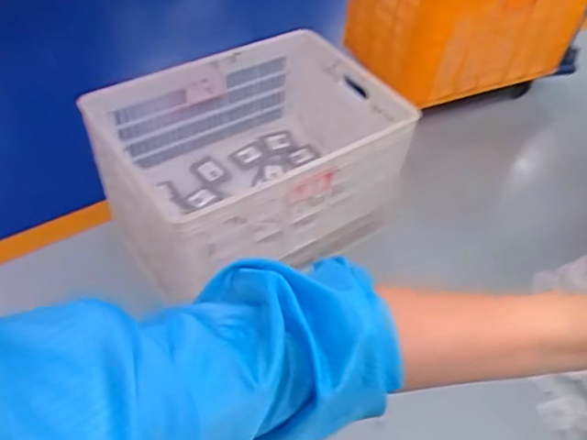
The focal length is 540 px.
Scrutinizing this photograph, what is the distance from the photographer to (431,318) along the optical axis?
1.236 feet

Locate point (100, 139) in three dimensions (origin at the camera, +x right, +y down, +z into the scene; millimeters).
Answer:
(-418, -174, 1178)

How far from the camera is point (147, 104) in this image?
1216 millimetres

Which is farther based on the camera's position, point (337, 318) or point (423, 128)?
point (423, 128)

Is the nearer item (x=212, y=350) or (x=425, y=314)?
(x=212, y=350)

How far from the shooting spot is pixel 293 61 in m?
1.509

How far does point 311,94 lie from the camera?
5.166 ft

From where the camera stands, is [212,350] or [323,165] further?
[323,165]

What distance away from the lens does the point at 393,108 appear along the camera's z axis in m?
1.442

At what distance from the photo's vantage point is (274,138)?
1.649 metres

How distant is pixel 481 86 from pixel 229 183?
991 mm

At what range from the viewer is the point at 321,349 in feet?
1.191

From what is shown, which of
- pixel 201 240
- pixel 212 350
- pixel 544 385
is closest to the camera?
pixel 212 350

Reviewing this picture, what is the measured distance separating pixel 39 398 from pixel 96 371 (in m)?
0.028

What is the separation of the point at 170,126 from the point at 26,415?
1.152 meters

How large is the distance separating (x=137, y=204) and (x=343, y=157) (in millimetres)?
462

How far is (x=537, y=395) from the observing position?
127.9 centimetres

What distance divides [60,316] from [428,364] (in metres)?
0.244

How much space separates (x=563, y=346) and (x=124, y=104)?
1.044 metres

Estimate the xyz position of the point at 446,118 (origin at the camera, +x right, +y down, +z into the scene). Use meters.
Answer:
(0.600, -0.398, 2.137)

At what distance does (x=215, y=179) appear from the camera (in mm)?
1505

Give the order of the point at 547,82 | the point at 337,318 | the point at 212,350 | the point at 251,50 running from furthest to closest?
the point at 547,82
the point at 251,50
the point at 337,318
the point at 212,350

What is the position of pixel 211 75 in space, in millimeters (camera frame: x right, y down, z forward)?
(-200, -353, 1328)
